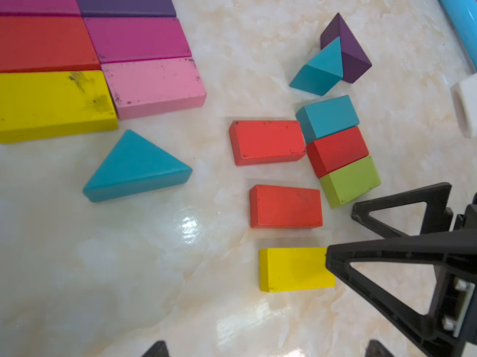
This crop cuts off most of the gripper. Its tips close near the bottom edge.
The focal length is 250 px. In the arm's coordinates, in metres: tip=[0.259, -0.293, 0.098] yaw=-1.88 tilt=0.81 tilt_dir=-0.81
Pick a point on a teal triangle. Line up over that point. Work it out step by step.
Teal triangle: pixel (138, 168)
Going straight down, the gripper lands at: (211, 319)
Gap right in the picture ≈ -0.052 m
Gap up in the picture ≈ 0.082 m
Picture right, in the arm's axes = (cos(yaw), sin(yaw)) = (cos(-1.88), sin(-1.88)) = (-0.304, -0.953)
Picture up, in the arm's axes = (-sin(yaw), cos(yaw)) = (0.953, -0.304)
Move = gap right × picture right + gap up × picture up = -0.052 × (-0.304, -0.953) + 0.082 × (0.953, -0.304) = (0.094, 0.025) m
Goal = tip + move = (0.259, -0.293) + (0.094, 0.025) = (0.353, -0.268) m
Distance to move = √(0.094² + 0.025²) = 0.097 m
Lined up to begin with (within 0.02 m)? 0.097 ≥ 0.02, so no
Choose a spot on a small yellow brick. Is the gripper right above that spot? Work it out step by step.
Small yellow brick: pixel (296, 268)
Going straight down, the gripper lands at: (211, 319)
Gap right in the picture ≈ 0.058 m
Gap up in the picture ≈ 0.032 m
Picture right, in the arm's axes = (cos(yaw), sin(yaw)) = (cos(-1.88), sin(-1.88)) = (-0.304, -0.953)
Picture up, in the arm's axes = (-sin(yaw), cos(yaw)) = (0.953, -0.304)
Move = gap right × picture right + gap up × picture up = 0.058 × (-0.304, -0.953) + 0.032 × (0.953, -0.304) = (0.013, -0.065) m
Goal = tip + move = (0.259, -0.293) + (0.013, -0.065) = (0.272, -0.358) m
Distance to move = √(0.013² + (-0.065)²) = 0.066 m
Lined up (within 0.02 m)? 0.066 ≥ 0.02, so no
